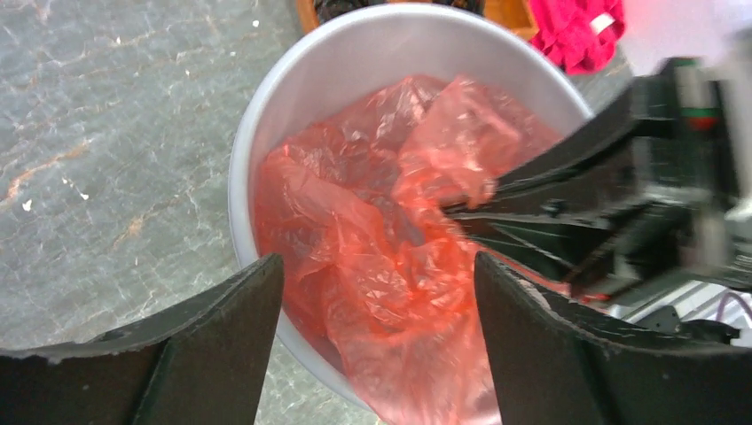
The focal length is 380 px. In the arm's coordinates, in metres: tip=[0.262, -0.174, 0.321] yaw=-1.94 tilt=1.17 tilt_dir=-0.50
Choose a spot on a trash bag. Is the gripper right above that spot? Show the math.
Trash bag: at (377, 265)
Spot straight below the gripper: (351, 274)
Offset right in the image ≈ 0.012 m
Offset up in the image ≈ 0.005 m
Image right, in the arm's axes = (cos(yaw), sin(yaw)) = (cos(-1.94), sin(-1.94)) = (-0.361, -0.933)
Image up, in the arm's axes = (-sin(yaw), cos(yaw)) = (0.933, -0.361)
Move = offset right × image right + offset up × image up = 0.012 × (-0.361, -0.933) + 0.005 × (0.933, -0.361) = (0.000, -0.013) m
Target = tip + move = (0.262, -0.174) + (0.000, -0.013) = (0.262, -0.187) m
Length of the move = √(0.000² + (-0.013)²) = 0.013 m
Lined up (within 0.02 m)? 0.013 < 0.02, so yes
